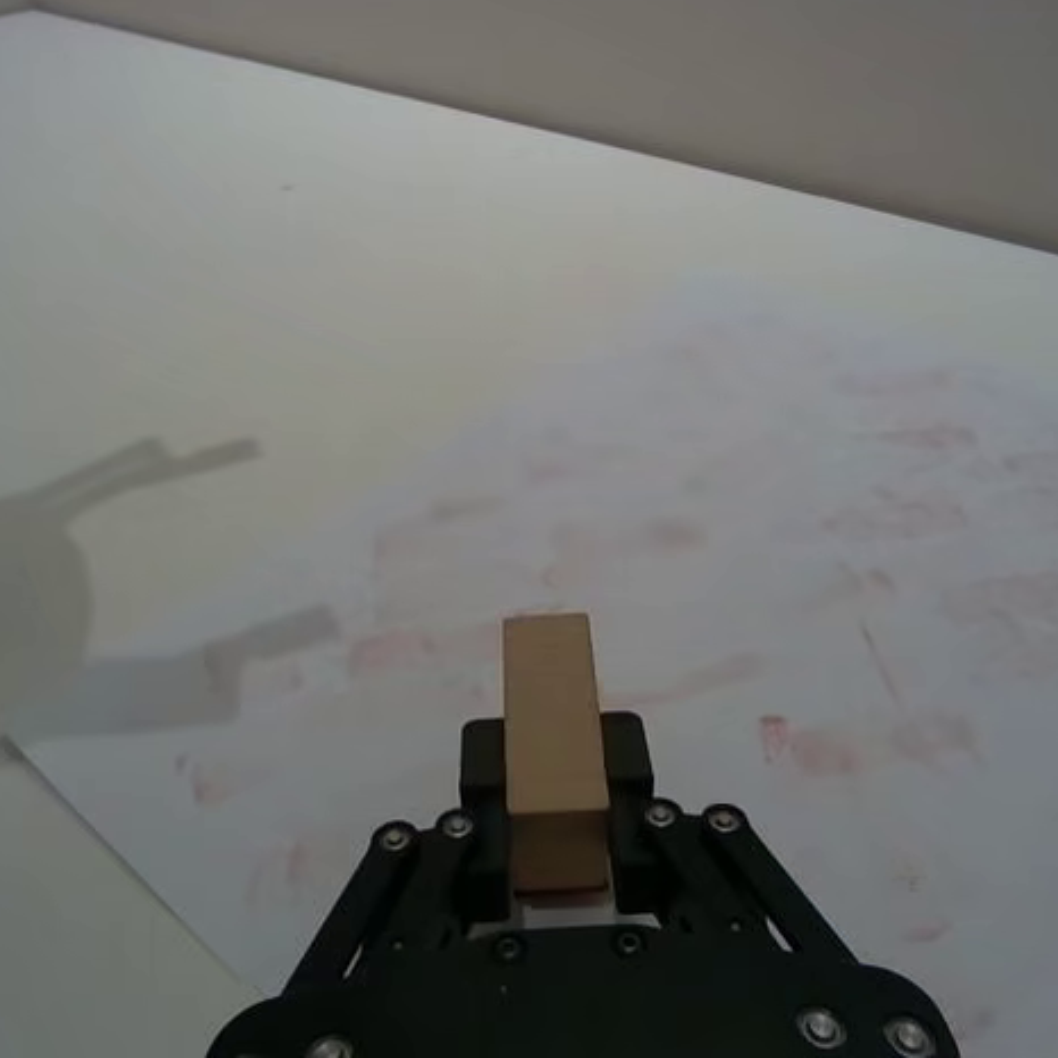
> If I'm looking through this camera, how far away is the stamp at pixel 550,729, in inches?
Approximately 6.6 inches
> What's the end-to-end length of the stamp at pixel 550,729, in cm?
Approximately 5.5 centimeters
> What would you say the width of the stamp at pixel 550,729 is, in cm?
Approximately 1.8 centimeters
